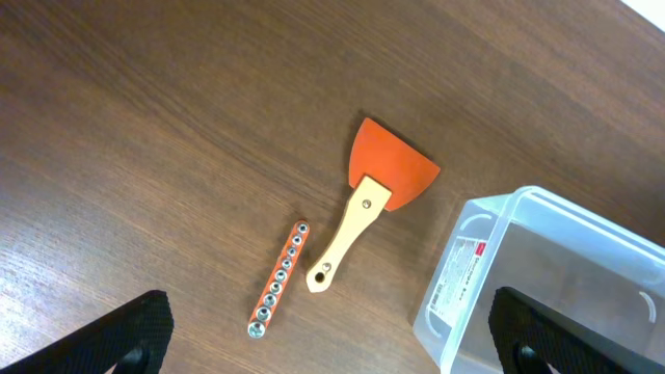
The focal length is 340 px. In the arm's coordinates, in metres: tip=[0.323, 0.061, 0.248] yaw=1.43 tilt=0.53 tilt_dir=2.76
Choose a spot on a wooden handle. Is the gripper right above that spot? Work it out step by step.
Wooden handle: pixel (370, 196)
Where the gripper would land: (297, 236)
Gap right in the image ≈ 0.074 m
Gap up in the image ≈ 0.040 m
Image right, in the arm's axes = (cos(yaw), sin(yaw)) = (cos(1.43), sin(1.43)) = (0.140, 0.990)
Image up, in the arm's axes = (-sin(yaw), cos(yaw)) = (-0.990, 0.140)
Move = gap right × image right + gap up × image up = 0.074 × (0.140, 0.990) + 0.040 × (-0.990, 0.140) = (-0.029, 0.079) m
Goal = tip + move = (0.323, 0.061) + (-0.029, 0.079) = (0.294, 0.140) m
Distance to move = √((-0.029)² + 0.079²) = 0.084 m
Lined up (within 0.02 m)? 0.084 ≥ 0.02, so no
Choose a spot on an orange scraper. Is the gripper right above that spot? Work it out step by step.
Orange scraper: pixel (393, 172)
Where the gripper would land: (297, 236)
Gap right in the image ≈ 0.099 m
Gap up in the image ≈ 0.066 m
Image right, in the arm's axes = (cos(yaw), sin(yaw)) = (cos(1.43), sin(1.43)) = (0.140, 0.990)
Image up, in the arm's axes = (-sin(yaw), cos(yaw)) = (-0.990, 0.140)
Move = gap right × image right + gap up × image up = 0.099 × (0.140, 0.990) + 0.066 × (-0.990, 0.140) = (-0.051, 0.107) m
Goal = tip + move = (0.323, 0.061) + (-0.051, 0.107) = (0.272, 0.168) m
Distance to move = √((-0.051)² + 0.107²) = 0.119 m
Lined up (within 0.02 m)? 0.119 ≥ 0.02, so no
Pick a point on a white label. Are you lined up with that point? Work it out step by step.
White label: pixel (449, 301)
Where the gripper would land: (297, 236)
Gap right in the image ≈ 0.136 m
Gap up in the image ≈ -0.056 m
Image right, in the arm's axes = (cos(yaw), sin(yaw)) = (cos(1.43), sin(1.43)) = (0.140, 0.990)
Image up, in the arm's axes = (-sin(yaw), cos(yaw)) = (-0.990, 0.140)
Move = gap right × image right + gap up × image up = 0.136 × (0.140, 0.990) + (-0.056) × (-0.990, 0.140) = (0.074, 0.127) m
Goal = tip + move = (0.323, 0.061) + (0.074, 0.127) = (0.397, 0.188) m
Distance to move = √(0.074² + 0.127²) = 0.147 m
Lined up (within 0.02 m)? 0.147 ≥ 0.02, so no
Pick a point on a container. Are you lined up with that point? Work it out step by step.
Container: pixel (532, 244)
Where the gripper would land: (297, 236)
Gap right in the image ≈ 0.273 m
Gap up in the image ≈ -0.013 m
Image right, in the arm's axes = (cos(yaw), sin(yaw)) = (cos(1.43), sin(1.43)) = (0.140, 0.990)
Image up, in the arm's axes = (-sin(yaw), cos(yaw)) = (-0.990, 0.140)
Move = gap right × image right + gap up × image up = 0.273 × (0.140, 0.990) + (-0.013) × (-0.990, 0.140) = (0.051, 0.268) m
Goal = tip + move = (0.323, 0.061) + (0.051, 0.268) = (0.374, 0.329) m
Distance to move = √(0.051² + 0.268²) = 0.273 m
Lined up (within 0.02 m)? 0.273 ≥ 0.02, so no
